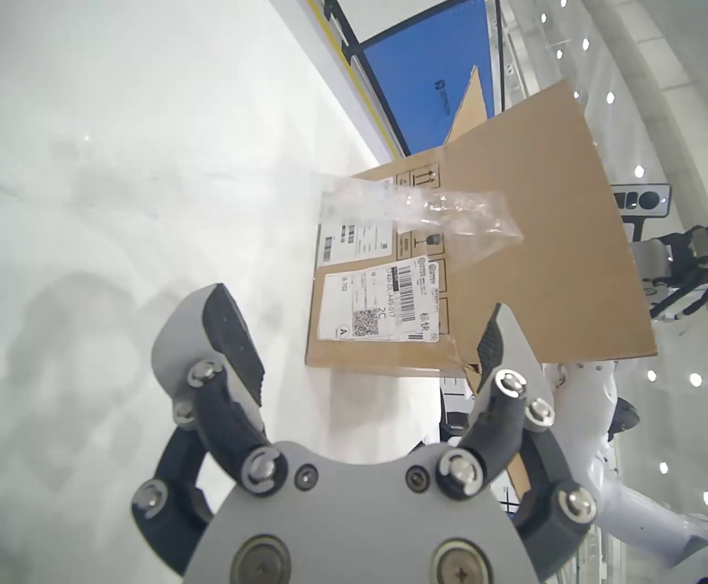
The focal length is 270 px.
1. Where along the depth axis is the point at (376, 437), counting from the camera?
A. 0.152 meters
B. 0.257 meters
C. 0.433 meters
C
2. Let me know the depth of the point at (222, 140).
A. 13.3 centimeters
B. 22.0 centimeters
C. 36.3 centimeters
B
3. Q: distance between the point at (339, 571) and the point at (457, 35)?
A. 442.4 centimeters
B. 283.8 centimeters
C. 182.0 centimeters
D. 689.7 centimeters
B
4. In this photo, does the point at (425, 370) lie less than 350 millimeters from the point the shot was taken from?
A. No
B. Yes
B
